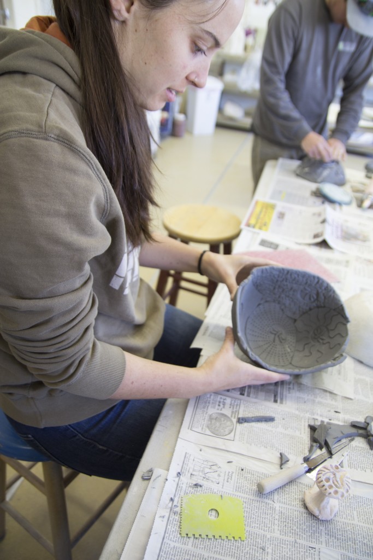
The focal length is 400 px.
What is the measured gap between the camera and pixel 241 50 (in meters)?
4.46

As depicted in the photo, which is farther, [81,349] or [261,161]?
[261,161]

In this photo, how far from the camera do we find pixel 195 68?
0.73 metres

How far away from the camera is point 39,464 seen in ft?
4.66

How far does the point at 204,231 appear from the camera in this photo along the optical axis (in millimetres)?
1653

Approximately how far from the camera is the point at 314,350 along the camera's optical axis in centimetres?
93

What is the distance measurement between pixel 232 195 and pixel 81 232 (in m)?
2.99

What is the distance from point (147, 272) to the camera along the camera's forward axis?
2.39 metres

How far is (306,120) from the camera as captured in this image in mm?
2150

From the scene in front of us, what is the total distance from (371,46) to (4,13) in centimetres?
193

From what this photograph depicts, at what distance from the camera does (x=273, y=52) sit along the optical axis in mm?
1909

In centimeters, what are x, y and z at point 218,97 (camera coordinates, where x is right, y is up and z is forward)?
(35, 203, 445)

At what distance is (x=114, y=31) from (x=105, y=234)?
0.32 metres

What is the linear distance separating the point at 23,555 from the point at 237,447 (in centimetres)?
90

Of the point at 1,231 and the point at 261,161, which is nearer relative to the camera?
the point at 1,231

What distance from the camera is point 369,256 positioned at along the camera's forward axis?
52.5 inches

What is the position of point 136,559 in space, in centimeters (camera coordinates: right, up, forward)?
(-7, -38, 54)

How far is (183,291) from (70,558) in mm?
1539

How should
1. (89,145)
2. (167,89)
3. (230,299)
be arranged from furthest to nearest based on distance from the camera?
(230,299), (167,89), (89,145)

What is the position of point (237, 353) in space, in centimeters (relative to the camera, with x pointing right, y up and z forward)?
(12, -17, 90)

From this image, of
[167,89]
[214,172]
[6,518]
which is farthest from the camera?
[214,172]

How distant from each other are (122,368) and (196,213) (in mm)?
1159
